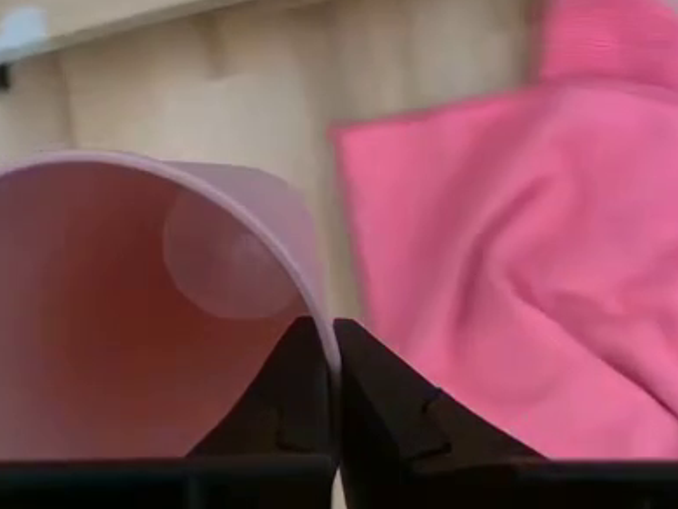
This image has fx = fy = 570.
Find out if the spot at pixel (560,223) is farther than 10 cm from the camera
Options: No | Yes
Yes
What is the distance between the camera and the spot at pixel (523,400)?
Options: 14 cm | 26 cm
26 cm
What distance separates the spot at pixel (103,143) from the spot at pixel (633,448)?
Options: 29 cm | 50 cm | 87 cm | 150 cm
29 cm
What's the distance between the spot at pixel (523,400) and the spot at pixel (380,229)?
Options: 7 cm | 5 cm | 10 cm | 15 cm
10 cm
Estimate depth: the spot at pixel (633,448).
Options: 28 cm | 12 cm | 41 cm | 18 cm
28 cm
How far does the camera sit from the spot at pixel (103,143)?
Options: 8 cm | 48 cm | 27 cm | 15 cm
27 cm
